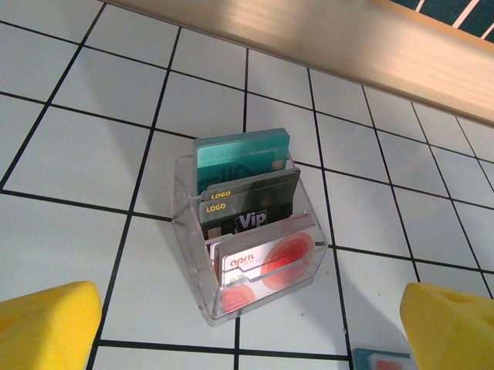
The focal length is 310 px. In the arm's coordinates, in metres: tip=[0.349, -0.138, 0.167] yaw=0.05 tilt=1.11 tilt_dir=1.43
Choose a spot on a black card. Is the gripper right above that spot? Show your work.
Black card: pixel (255, 204)
Spot straight below the gripper: (172, 355)
Gap right in the picture ~ 0.043 m
Gap up in the picture ~ 0.103 m
Picture right, in the arm's axes = (cos(yaw), sin(yaw)) = (cos(0.05), sin(0.05)) = (0.999, 0.050)
Picture up, in the arm's axes = (-sin(yaw), cos(yaw)) = (-0.050, 0.999)
Move = gap right * picture right + gap up * picture up = 0.043 * (0.999, 0.050) + 0.103 * (-0.050, 0.999) = (0.038, 0.105) m
Goal = tip + move = (0.349, -0.138) + (0.038, 0.105) = (0.387, -0.033) m
Length of the move = sqrt(0.038**2 + 0.105**2) = 0.112 m
Lined up (within 0.02 m)? 0.112 >= 0.02, so no
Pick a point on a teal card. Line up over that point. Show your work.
Teal card: pixel (243, 158)
Spot straight below the gripper: (172, 355)
Gap right in the picture ~ 0.028 m
Gap up in the picture ~ 0.136 m
Picture right, in the arm's axes = (cos(yaw), sin(yaw)) = (cos(0.05), sin(0.05)) = (0.999, 0.050)
Picture up, in the arm's axes = (-sin(yaw), cos(yaw)) = (-0.050, 0.999)
Move = gap right * picture right + gap up * picture up = 0.028 * (0.999, 0.050) + 0.136 * (-0.050, 0.999) = (0.021, 0.137) m
Goal = tip + move = (0.349, -0.138) + (0.021, 0.137) = (0.370, -0.001) m
Length of the move = sqrt(0.021**2 + 0.137**2) = 0.139 m
Lined up already (within 0.02 m)? 0.139 >= 0.02, so no
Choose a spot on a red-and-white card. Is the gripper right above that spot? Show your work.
Red-and-white card: pixel (266, 258)
Spot straight below the gripper: (172, 355)
Gap right in the picture ~ 0.055 m
Gap up in the picture ~ 0.063 m
Picture right, in the arm's axes = (cos(yaw), sin(yaw)) = (cos(0.05), sin(0.05)) = (0.999, 0.050)
Picture up, in the arm's axes = (-sin(yaw), cos(yaw)) = (-0.050, 0.999)
Move = gap right * picture right + gap up * picture up = 0.055 * (0.999, 0.050) + 0.063 * (-0.050, 0.999) = (0.052, 0.066) m
Goal = tip + move = (0.349, -0.138) + (0.052, 0.066) = (0.401, -0.072) m
Length of the move = sqrt(0.052**2 + 0.066**2) = 0.084 m
Lined up (within 0.02 m)? 0.084 >= 0.02, so no
